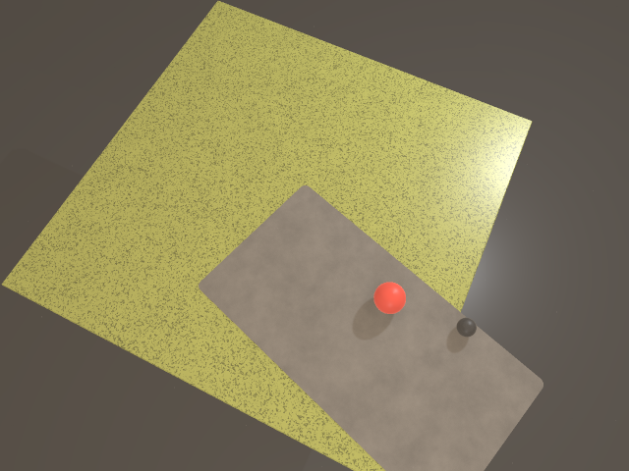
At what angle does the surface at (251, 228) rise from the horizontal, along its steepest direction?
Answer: Approximately 2°
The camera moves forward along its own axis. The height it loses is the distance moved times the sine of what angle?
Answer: Approximately 68°
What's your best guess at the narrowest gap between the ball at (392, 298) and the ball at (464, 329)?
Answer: Approximately 0.115 metres
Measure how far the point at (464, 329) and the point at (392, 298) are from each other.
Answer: Approximately 0.160 metres
